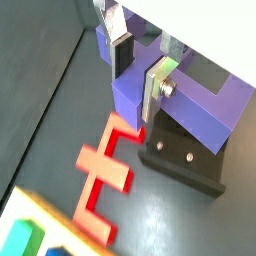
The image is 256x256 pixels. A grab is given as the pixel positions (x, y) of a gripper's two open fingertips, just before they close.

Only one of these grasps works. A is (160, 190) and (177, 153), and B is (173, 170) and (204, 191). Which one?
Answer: A

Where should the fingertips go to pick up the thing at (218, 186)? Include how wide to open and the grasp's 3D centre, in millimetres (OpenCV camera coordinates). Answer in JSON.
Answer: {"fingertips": [[174, 187], [179, 163]], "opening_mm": 30, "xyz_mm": [81, 54, 243]}

